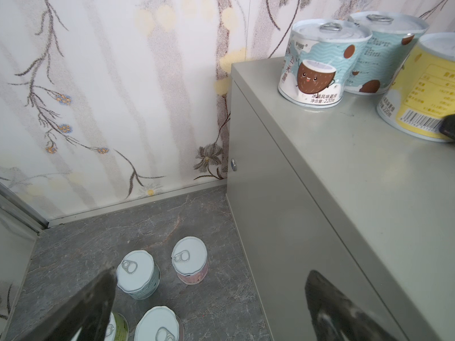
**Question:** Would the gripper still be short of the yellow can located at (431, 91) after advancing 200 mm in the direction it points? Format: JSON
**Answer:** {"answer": false}

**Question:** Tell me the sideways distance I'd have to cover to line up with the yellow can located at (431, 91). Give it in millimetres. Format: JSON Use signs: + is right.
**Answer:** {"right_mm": 188}

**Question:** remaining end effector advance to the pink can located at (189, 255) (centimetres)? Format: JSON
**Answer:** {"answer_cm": 21.9}

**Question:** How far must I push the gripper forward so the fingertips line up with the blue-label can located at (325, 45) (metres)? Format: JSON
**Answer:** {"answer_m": 0.143}

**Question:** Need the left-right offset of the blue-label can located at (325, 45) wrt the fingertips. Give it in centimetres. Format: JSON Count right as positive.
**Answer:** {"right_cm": 11.0}

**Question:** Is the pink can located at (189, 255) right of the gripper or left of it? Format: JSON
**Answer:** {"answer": "left"}

